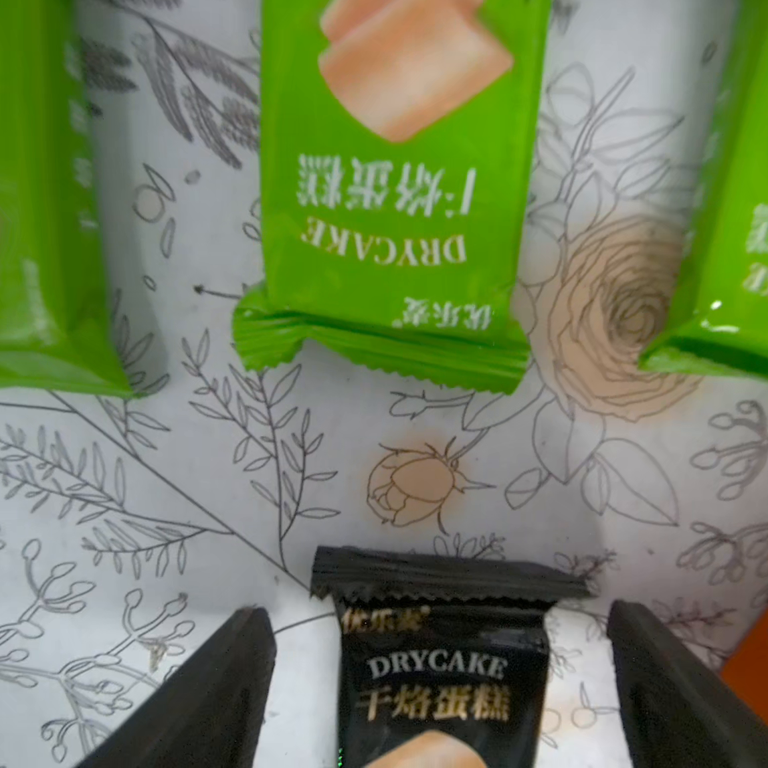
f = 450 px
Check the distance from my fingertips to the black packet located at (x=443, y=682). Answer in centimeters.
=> Around 1.2 cm, I'd say.
